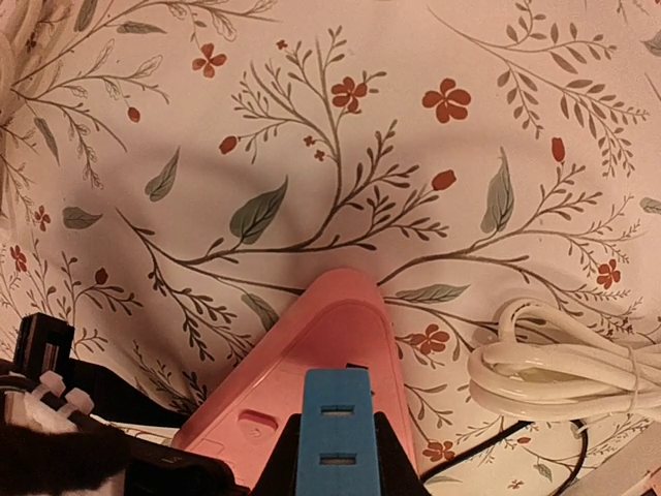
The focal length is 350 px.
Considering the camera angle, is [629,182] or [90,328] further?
[90,328]

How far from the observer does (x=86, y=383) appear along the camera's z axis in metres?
0.109

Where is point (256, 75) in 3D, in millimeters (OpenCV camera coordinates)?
(-29, -64, 121)

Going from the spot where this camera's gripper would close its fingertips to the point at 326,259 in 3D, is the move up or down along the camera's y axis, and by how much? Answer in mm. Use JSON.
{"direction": "up", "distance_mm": 47}

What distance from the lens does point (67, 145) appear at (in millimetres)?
139

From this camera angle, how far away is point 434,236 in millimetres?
130

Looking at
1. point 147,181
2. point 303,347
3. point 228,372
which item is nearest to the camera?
point 303,347

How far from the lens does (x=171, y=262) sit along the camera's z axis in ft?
0.485

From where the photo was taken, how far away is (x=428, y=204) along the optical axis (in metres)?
0.127

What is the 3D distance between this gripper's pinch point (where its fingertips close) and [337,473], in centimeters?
3.5

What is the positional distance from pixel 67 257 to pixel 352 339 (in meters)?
0.161

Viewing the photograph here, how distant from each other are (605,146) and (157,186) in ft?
0.623

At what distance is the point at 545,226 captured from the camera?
12.3cm

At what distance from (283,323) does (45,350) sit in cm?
9.5

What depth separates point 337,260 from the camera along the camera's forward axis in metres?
0.138

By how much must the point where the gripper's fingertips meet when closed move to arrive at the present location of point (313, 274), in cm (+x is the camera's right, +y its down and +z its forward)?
(-0.9, -4.1, 4.7)

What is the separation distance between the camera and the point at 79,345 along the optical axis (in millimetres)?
175

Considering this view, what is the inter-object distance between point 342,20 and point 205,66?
0.057m

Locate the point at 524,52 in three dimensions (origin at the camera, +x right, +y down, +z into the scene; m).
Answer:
(0.072, -0.073, 0.106)

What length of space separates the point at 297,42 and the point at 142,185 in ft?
0.294

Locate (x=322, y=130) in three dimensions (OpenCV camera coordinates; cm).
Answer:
(-0.3, -4.2, 12.4)

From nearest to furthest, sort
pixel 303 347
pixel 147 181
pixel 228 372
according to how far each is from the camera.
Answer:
pixel 303 347
pixel 147 181
pixel 228 372

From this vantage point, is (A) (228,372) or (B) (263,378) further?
(A) (228,372)

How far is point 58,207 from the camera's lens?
0.490ft

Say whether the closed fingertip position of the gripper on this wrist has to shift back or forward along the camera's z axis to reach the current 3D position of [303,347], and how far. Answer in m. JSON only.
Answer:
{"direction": "forward", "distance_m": 0.018}

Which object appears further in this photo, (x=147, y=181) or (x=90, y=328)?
(x=90, y=328)

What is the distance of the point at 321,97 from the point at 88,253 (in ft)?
0.460
